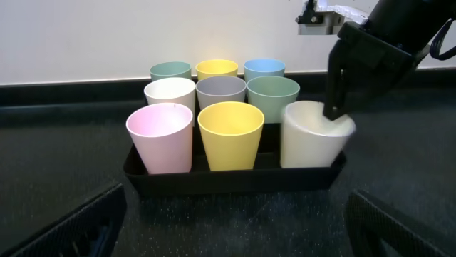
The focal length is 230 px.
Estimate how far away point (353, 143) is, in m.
0.369
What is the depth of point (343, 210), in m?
0.263
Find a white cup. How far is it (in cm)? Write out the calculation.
Location: (312, 139)
Edges: (281, 134), (352, 134)
Span in the image = 352 - 281 = 71 px
Actual span ≈ 7.5 cm
Distance = focal length · actual span / span in the image = 230 · 7.5 / 71 = 24.3 cm
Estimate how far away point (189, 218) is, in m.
0.261
